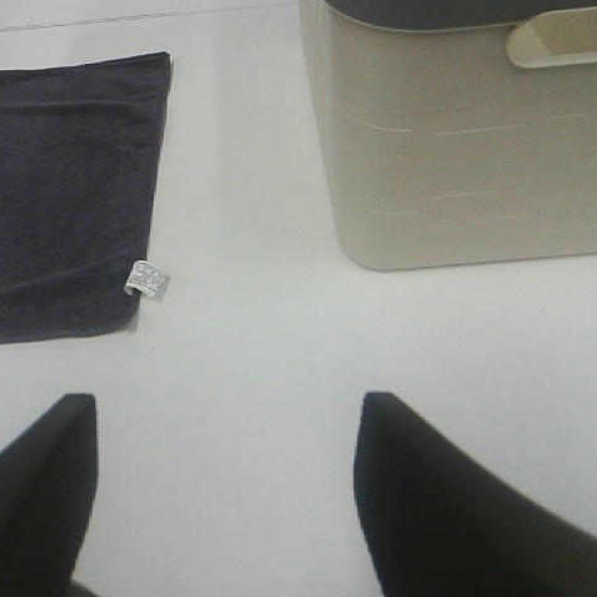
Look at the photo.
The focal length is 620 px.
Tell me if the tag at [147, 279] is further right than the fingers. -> no
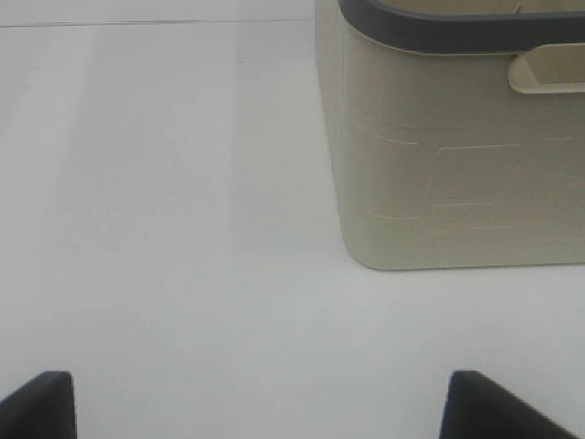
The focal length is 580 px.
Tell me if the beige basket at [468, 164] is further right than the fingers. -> yes
